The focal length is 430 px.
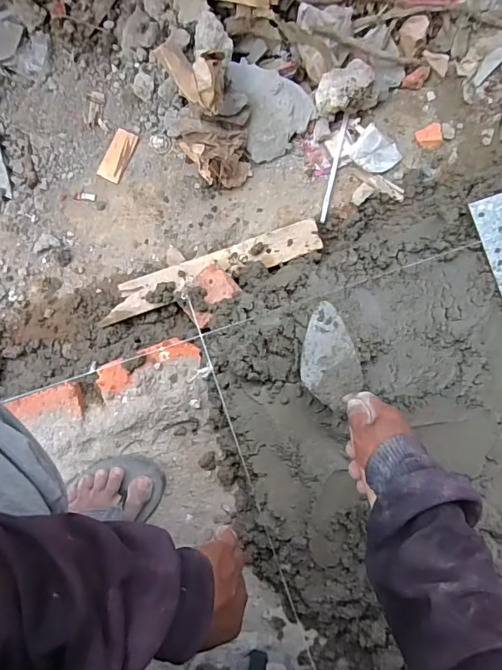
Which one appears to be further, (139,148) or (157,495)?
(139,148)

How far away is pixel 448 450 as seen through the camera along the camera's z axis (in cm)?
58.2

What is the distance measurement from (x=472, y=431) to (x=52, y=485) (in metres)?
0.518

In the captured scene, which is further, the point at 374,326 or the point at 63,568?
the point at 374,326

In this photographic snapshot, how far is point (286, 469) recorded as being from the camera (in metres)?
0.567

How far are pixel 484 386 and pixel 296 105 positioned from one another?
1.665 ft

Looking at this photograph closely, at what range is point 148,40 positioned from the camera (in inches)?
26.36

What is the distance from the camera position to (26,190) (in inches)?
26.59

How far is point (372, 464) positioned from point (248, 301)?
271 mm

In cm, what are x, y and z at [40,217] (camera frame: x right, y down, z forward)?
(-33.1, -18.4, 68.0)

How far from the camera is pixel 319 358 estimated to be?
53.8 centimetres

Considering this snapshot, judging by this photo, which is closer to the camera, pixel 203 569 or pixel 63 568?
pixel 63 568

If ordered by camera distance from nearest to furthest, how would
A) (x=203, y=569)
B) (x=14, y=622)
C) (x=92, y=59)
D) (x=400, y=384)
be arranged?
(x=14, y=622), (x=203, y=569), (x=400, y=384), (x=92, y=59)

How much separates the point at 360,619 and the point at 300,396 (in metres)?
0.303

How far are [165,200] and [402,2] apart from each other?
492mm

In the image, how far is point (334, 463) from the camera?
557 millimetres

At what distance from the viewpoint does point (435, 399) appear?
582 millimetres

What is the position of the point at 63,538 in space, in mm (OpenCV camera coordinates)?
(-115, 125, 266)

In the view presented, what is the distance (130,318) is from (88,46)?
16.98 inches

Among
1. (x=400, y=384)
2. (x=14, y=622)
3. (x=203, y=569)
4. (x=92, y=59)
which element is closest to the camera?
(x=14, y=622)

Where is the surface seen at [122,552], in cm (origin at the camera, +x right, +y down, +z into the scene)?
(-8.1, 13.8, 27.4)

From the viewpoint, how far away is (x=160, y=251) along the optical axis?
69.7 cm

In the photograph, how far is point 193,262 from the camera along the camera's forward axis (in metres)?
0.671
